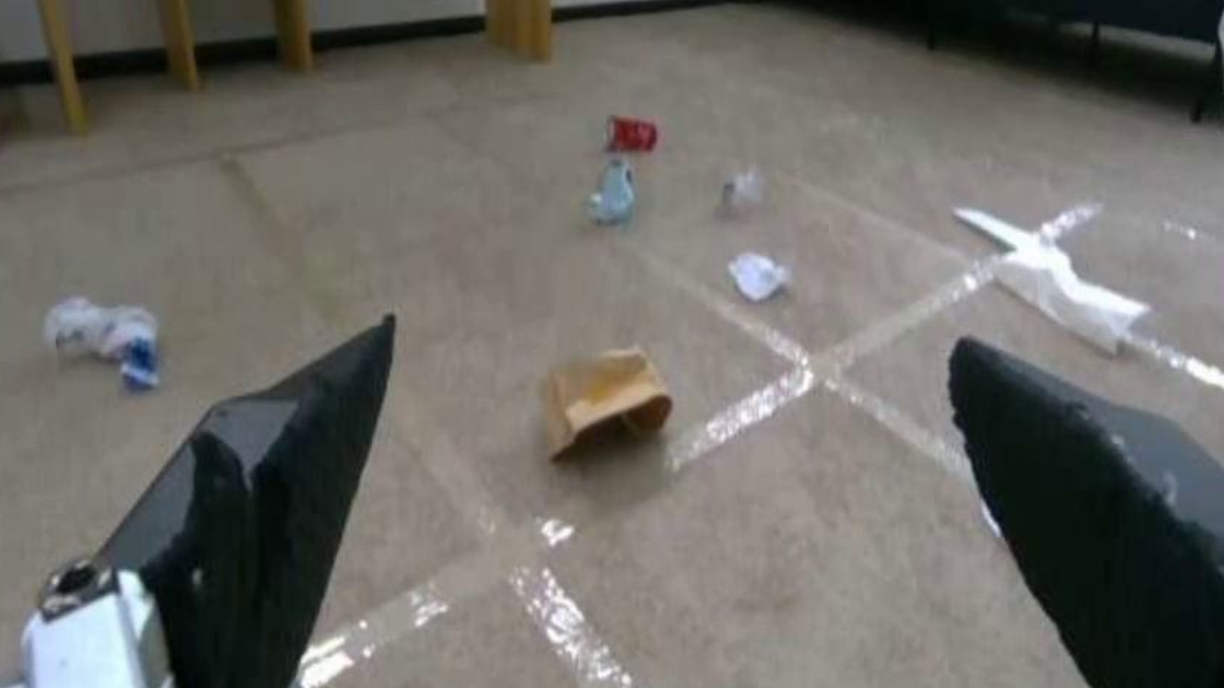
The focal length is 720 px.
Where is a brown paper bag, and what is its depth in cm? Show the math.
Location: (611, 388)
Endpoints: (546, 414), (664, 384)
Size in pixels = sqrt((664 - 546)**2 + (414 - 384)**2) = 122 px
Real size ~ 15.2 cm
Depth = focal length * real size / size in pixels = 720 * 15.2 / 122 = 89.7 cm
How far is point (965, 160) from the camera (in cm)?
190.9
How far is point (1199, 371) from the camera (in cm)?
115.9
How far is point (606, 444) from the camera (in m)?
0.94
